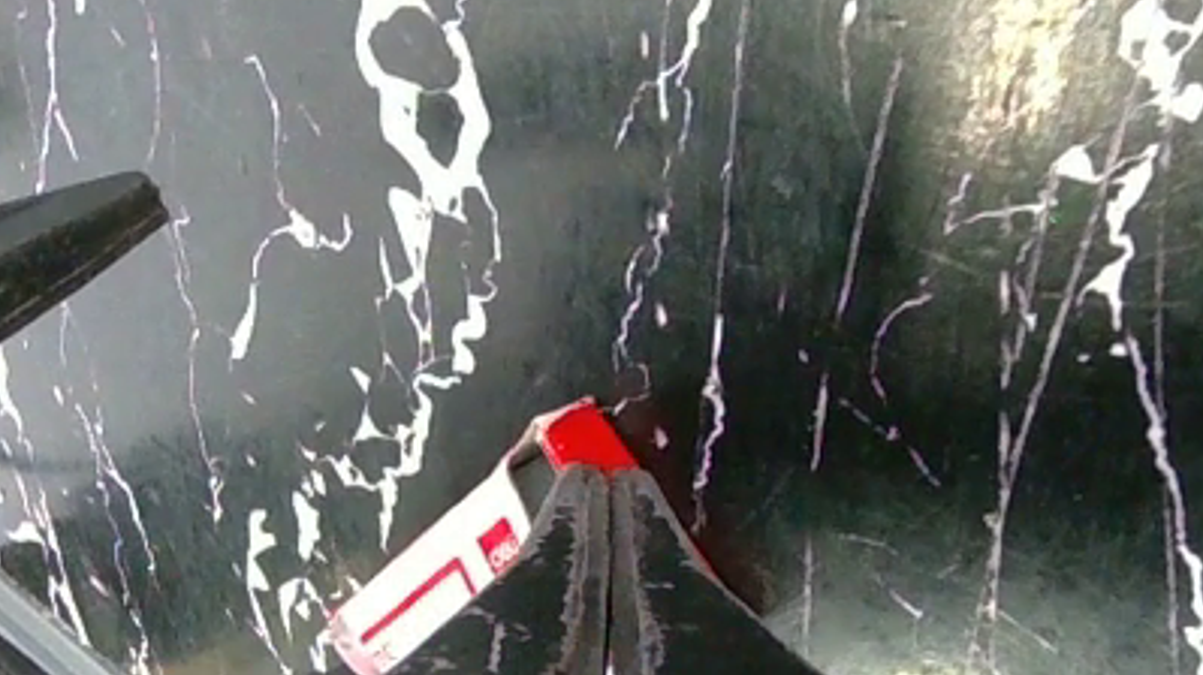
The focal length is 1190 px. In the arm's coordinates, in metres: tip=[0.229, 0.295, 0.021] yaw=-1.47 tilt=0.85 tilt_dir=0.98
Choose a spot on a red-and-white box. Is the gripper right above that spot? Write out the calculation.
Red-and-white box: at (471, 546)
Spot straight below the gripper: (662, 476)
Offset right in the picture ≈ -0.025 m
Offset up in the picture ≈ -0.015 m
Picture right, in the arm's axes = (cos(yaw), sin(yaw)) = (cos(-1.47), sin(-1.47)) = (0.101, -0.995)
Picture up, in the arm's axes = (-sin(yaw), cos(yaw)) = (0.995, 0.101)
Move = offset right · picture right + offset up · picture up = -0.025 · (0.101, -0.995) + (-0.015) · (0.995, 0.101) = (-0.017, 0.023) m
New position = tip + move = (0.229, 0.295) + (-0.017, 0.023) = (0.212, 0.318) m
Length of the move = √((-0.017)² + 0.023²) = 0.029 m
Lined up (within 0.02 m)? 0.029 ≥ 0.02, so no
